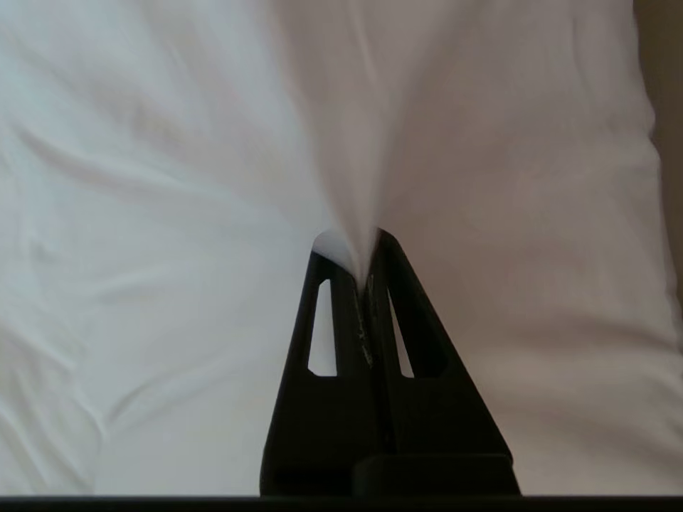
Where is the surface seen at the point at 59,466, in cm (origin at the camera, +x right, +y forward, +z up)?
(-22.3, 34.9, -16.6)

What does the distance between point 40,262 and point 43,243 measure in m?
0.01

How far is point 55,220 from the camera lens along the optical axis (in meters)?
0.34

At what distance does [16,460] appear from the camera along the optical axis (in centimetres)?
34.8

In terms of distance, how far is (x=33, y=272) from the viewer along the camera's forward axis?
13.61 inches

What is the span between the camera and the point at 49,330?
347 millimetres

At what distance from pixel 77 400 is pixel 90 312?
2.95 inches

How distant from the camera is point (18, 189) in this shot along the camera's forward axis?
343mm

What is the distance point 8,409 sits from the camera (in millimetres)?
346

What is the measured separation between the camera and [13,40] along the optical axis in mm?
325

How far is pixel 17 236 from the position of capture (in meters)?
0.34

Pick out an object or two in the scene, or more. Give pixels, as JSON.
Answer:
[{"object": "large plain white pillow", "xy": [543, 214]}]

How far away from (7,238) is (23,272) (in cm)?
2.9

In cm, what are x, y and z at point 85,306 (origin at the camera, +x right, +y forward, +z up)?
(-19.5, 33.9, -3.8)
